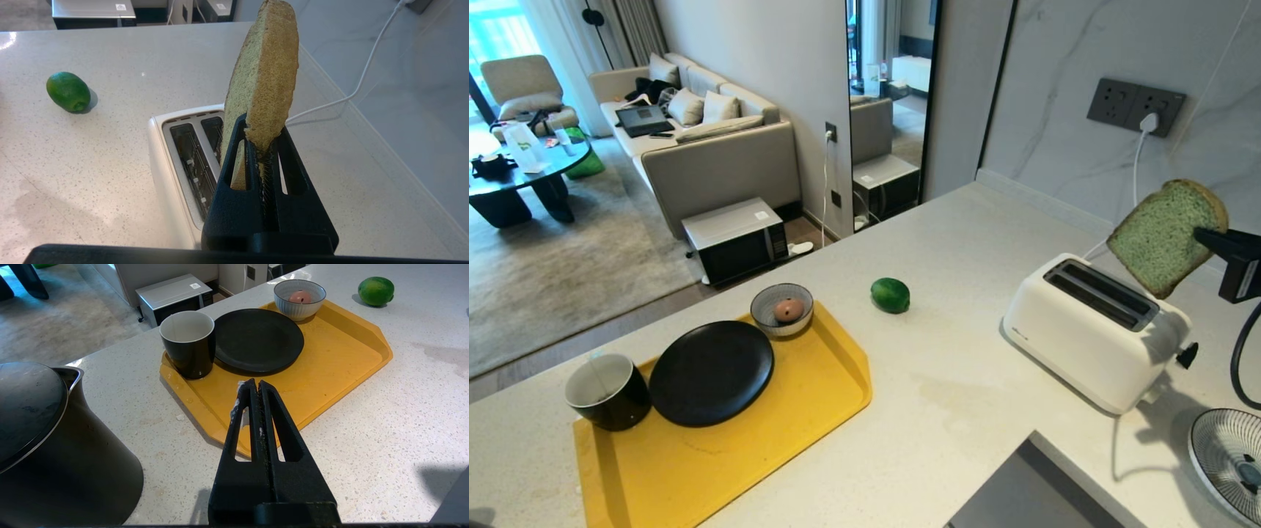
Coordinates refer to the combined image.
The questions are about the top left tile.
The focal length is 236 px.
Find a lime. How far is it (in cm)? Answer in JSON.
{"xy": [68, 91], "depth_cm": 42.8}
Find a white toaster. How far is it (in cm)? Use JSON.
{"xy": [172, 153], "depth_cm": 28.3}
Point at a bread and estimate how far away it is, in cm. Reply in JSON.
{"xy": [261, 76], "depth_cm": 8.7}
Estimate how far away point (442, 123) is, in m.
0.443
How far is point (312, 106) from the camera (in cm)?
63.2
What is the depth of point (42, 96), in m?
0.469
